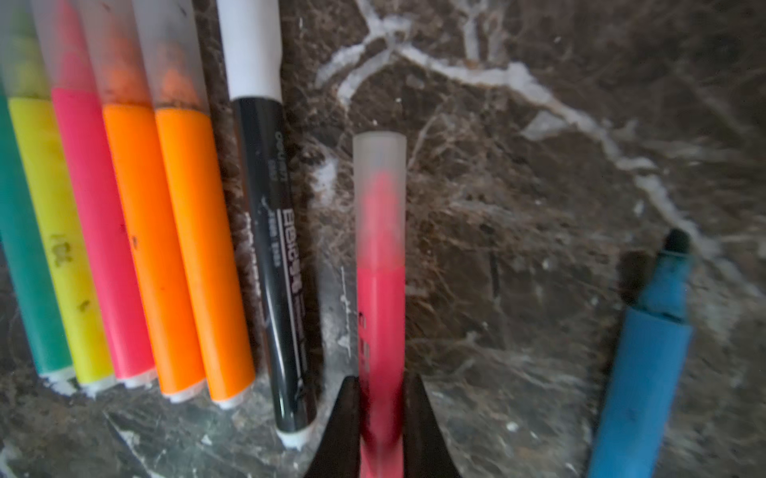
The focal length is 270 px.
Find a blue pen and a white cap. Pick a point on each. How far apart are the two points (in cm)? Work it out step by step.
Blue pen: pixel (646, 363), depth ≈ 8.7 cm
White cap: pixel (250, 45), depth ≈ 7.9 cm
Gap across the image ≈ 15.5 cm
Depth gap = 8.7 - 7.9 = 0.8 cm
Straight-line distance = √(gap across the image² + depth gap²) = √(15.5² + 0.8²) = 15.5 cm
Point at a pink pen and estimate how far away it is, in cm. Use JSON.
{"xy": [380, 298], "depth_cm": 8.0}
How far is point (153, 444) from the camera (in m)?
0.12
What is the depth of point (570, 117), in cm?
8.7
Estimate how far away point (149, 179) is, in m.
0.09
